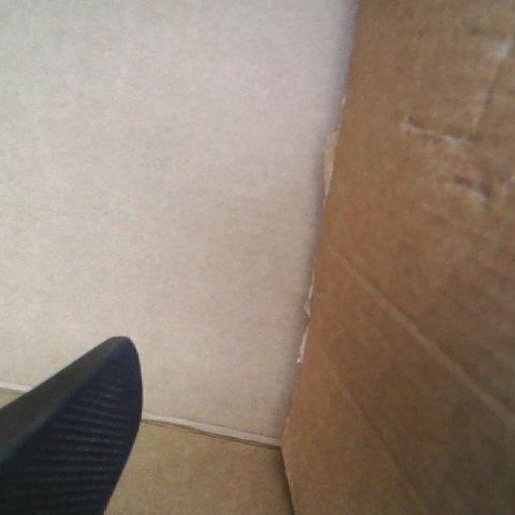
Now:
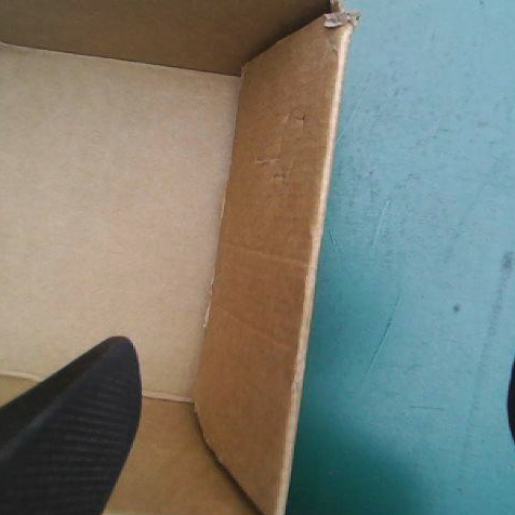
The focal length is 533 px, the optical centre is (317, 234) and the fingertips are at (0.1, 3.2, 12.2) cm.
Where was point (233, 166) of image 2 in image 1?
[348, 108]
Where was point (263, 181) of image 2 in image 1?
[424, 177]
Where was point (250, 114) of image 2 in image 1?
[393, 11]
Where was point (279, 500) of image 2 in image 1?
out of view
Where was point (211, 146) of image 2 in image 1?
[295, 58]
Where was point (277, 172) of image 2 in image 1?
[467, 175]
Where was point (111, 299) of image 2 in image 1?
[149, 298]
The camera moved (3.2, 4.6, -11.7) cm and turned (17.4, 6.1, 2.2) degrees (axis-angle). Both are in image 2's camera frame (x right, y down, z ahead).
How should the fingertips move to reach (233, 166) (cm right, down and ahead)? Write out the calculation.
Same point in image 1: (348, 108)
Lens distortion: small
Without the rotation = (348, 108) rotated by (-17.4, -6.1, -2.2) degrees = (289, 272)
Parallax in y = 272 - 166 = 106 px
Pixels from centre = 272 - 234 = 38 px
Depth = (focal length · move down - pixels from centre · move ahead) / parallax = (533 · 4.6 - 38 · (-11.7)) / 106 = (2451.8 - (-444.6)) / 106 = 2896.4 / 106 = 27.3 cm
Right of the camera = (x - centre x) · depth / focal length = (233 - 317) · 27.3 / 533 = -4.3 cm
Down from the camera = (y - centre y) · depth / focal length = (166 - 234) · 27.3 / 533 = -3.5 cm
From the fingertips = (right, down, depth) - fingertips = (-4.3, -3.5, 27.3) - (0.1, 3.2, 12.2) = (-4.4, -6.7, 15.1) cm
If I closed now, would that point be between the fingertips? no
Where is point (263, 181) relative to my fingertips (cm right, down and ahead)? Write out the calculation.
Same point in image 1: (424, 177)
Lens distortion: small
Without the rotation = (424, 177) rotated by (-17.4, -6.1, -2.2) degrees = (367, 337)
Parallax in y = 337 - 181 = 156 px
Pixels from centre = 337 - 234 = 103 px
Depth = (focal length · move down - pixels from centre · move ahead) / parallax = (533 · 4.6 - 103 · (-11.7)) / 156 = (2451.8 - (-1205.1)) / 156 = 3656.9 / 156 = 23.4 cm
Right of the camera = (x - centre x) · depth / focal length = (263 - 317) · 23.4 / 533 = -2.4 cm
Down from the camera = (y - centre y) · depth / focal length = (181 - 234) · 23.4 / 533 = -2.3 cm
From the fingertips = (right, down, depth) - fingertips = (-2.4, -2.3, 23.4) - (0.1, 3.2, 12.2) = (-2.5, -5.5, 11.2) cm
If I closed now, would that point be between the fingertips? no
